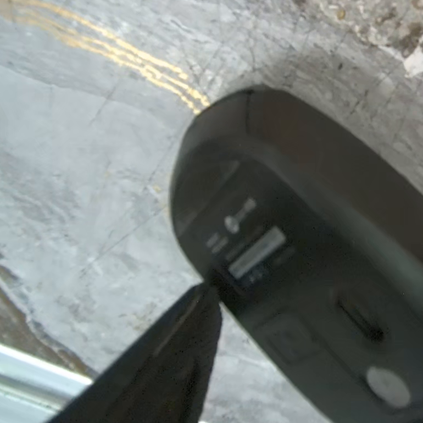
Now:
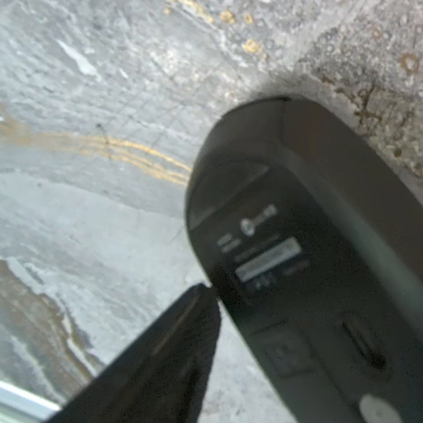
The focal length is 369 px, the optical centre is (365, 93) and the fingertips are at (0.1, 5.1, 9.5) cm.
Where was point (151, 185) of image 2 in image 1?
[64, 54]
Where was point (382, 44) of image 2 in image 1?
out of view
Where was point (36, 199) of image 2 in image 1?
out of view
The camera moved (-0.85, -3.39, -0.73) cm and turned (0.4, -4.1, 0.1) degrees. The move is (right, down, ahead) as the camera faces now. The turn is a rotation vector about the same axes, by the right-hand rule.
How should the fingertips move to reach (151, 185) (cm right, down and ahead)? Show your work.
Same point in image 1: (64, 54)
Lens distortion: small
With the camera's turn undone = (64, 54) rotated by (-0.4, 4.1, -0.1) degrees = (106, 59)
Parallax in y = 59 - 185 = -126 px
Pixels from centre = 59 - 93 = -34 px
Depth = (focal length · move down - pixels from centre · move ahead) / parallax = (369 · (-3.39) - (-34) · (-0.73)) / (-126) = (-1250.91 - 24.82) / (-126) = -1275.73 / (-126) = 10.1 cm
Right of the camera = (x - centre x) · depth / focal length = (151 - 365) · 10.1 / 369 = -5.9 cm
Down from the camera = (y - centre y) · depth / focal length = (185 - 93) · 10.1 / 369 = 2.5 cm
From the fingertips = (right, down, depth) - fingertips = (-5.9, 2.5, 10.1) - (0.1, 5.1, 9.5) = (-6.0, -2.6, 0.6) cm
Would closing now pinch that exact spot? no
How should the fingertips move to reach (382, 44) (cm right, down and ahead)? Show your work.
Same point in image 1: out of view, so can't triangulate
Estimated depth ≈ 9.5 cm
Right of the camera = (x - centre x) · depth / focal length = (382 - 365) · 9.5 / 369 = 0.4 cm
Down from the camera = (y - centre y) · depth / focal length = (44 - 93) · 9.5 / 369 = -1.3 cm
From the fingertips = (right, down, depth) - fingertips = (0.4, -1.3, 9.5) - (0.1, 5.1, 9.5) = (0.3, -6.4, 0.0) cm
Would closing now pinch that exact spot? no
